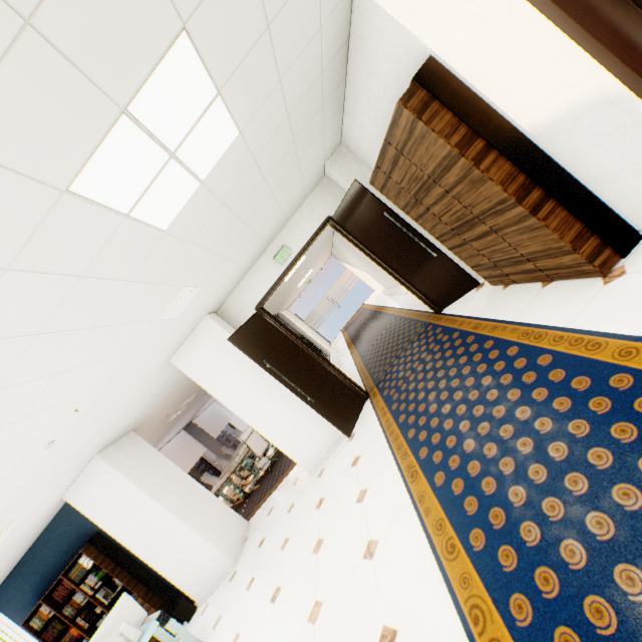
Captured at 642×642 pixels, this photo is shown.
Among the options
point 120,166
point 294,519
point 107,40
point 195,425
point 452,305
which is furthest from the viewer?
point 195,425

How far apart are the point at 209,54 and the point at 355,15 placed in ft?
5.54

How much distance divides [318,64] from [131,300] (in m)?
2.67

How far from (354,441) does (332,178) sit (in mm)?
4181

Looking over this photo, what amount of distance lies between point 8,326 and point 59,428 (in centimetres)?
218

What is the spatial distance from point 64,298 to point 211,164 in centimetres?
142

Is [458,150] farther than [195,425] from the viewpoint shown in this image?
No

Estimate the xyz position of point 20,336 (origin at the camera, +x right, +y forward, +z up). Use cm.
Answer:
(-192, 205, -10)

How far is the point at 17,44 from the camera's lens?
1096 mm

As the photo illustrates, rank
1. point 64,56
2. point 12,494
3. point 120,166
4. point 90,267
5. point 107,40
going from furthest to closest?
1. point 12,494
2. point 90,267
3. point 120,166
4. point 107,40
5. point 64,56

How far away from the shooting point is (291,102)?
2877mm

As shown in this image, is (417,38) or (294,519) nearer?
(417,38)

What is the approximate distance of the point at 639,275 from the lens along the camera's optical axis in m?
2.32

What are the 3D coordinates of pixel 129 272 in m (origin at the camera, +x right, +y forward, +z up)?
(-1.53, 2.58, 0.39)

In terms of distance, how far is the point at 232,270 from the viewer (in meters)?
4.74

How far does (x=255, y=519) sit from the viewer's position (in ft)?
20.9

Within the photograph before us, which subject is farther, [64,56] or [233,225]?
[233,225]

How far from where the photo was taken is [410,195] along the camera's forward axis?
377cm

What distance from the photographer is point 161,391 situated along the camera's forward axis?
20.3 ft

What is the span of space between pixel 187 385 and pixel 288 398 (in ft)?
13.0

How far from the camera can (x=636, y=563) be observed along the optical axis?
4.22 feet

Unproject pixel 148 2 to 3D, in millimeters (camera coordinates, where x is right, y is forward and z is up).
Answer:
(-722, 1348, 1337)

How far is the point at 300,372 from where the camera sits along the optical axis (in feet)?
17.2
